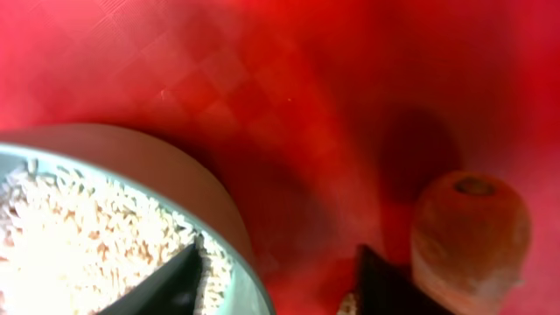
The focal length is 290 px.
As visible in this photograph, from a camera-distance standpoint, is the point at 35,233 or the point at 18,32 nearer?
the point at 18,32

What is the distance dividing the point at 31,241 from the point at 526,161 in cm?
19.8

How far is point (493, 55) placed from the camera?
97 millimetres

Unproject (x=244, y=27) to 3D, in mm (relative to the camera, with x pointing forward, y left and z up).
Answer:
(87, 11, 41)

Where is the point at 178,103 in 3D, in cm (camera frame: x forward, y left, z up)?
(9.5, 3.5, 1.9)

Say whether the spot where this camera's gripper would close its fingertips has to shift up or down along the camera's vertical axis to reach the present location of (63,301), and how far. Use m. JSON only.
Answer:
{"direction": "down", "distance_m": 0.025}

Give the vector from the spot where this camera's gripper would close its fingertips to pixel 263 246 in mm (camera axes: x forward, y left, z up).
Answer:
(28, 6, -4)

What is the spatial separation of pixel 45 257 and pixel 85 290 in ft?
0.065

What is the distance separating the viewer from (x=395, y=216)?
0.401ft

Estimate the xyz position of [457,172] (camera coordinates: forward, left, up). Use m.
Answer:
(0.108, -0.067, -0.005)

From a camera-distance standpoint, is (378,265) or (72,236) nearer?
(378,265)

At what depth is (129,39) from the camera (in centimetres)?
8.6

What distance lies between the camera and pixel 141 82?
0.092 meters

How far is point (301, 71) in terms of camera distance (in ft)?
0.309

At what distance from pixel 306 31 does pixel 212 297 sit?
0.114 metres

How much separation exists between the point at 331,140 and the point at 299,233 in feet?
0.142

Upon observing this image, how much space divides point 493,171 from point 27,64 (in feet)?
0.566

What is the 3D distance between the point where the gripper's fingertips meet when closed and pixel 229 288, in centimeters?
4.1

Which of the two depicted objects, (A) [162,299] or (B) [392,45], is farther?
(B) [392,45]

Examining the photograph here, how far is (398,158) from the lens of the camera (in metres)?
0.111

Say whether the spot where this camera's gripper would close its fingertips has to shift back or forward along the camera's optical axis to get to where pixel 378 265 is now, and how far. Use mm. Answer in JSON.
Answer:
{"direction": "back", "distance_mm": 19}

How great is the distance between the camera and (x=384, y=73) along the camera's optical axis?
3.80 inches

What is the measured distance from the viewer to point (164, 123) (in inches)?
3.85

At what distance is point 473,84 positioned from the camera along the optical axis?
0.100 metres

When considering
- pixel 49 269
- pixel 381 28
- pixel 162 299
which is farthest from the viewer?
pixel 49 269

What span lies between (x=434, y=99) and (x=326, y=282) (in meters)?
0.093

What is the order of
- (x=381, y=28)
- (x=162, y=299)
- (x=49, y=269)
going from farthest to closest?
1. (x=49, y=269)
2. (x=381, y=28)
3. (x=162, y=299)
